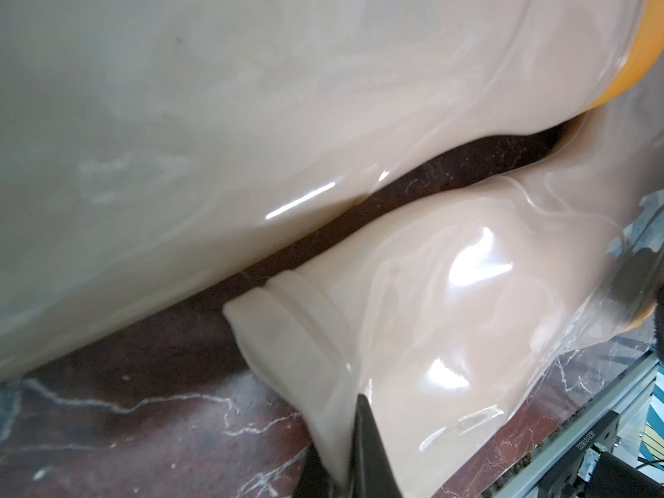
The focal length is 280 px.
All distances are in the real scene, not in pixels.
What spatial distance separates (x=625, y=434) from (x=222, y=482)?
64.5 cm

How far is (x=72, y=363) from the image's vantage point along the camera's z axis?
0.283 ft

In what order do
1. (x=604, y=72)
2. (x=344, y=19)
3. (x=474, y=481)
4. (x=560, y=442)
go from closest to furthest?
(x=344, y=19) → (x=604, y=72) → (x=474, y=481) → (x=560, y=442)

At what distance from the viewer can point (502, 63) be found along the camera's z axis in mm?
78

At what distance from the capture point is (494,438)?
0.221 m

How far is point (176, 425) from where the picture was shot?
0.340 feet

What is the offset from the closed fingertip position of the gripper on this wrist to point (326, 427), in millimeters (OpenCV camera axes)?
(-6, -5, -20)

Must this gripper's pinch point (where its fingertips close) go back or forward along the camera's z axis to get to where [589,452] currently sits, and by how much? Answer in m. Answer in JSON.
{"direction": "forward", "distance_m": 0.228}

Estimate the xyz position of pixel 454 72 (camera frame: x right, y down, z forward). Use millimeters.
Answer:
(34, -45, 75)

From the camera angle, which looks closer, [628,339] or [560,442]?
[560,442]

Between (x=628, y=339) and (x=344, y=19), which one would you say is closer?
(x=344, y=19)

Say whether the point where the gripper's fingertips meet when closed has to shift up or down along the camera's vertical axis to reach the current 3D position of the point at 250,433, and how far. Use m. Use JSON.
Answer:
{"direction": "down", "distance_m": 0.022}

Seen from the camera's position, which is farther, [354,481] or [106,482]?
[106,482]

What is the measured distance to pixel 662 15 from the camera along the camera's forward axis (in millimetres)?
90

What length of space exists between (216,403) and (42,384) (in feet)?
0.164

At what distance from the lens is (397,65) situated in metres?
0.069

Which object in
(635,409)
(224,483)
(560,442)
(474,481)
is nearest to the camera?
(224,483)

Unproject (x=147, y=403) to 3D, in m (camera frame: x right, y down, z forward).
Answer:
(-0.063, 0.049, 0.098)

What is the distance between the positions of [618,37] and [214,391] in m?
0.183

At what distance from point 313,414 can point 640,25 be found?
0.515 ft

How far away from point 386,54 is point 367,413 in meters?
0.091

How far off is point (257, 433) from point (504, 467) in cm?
25.1

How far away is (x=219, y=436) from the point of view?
11.2 centimetres

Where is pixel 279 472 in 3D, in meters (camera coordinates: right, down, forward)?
(-0.024, 0.096, 0.129)

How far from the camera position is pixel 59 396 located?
8.6 cm

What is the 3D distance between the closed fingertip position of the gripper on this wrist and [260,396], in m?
0.041

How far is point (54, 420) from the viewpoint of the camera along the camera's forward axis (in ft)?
0.285
